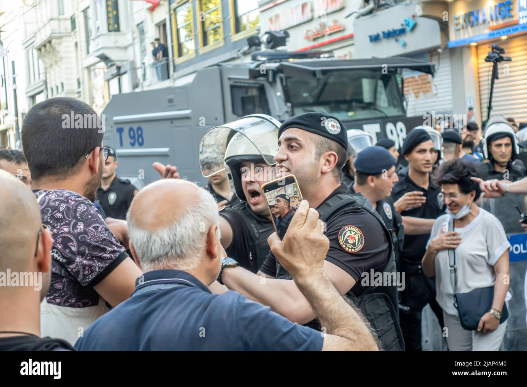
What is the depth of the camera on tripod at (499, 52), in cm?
822.7
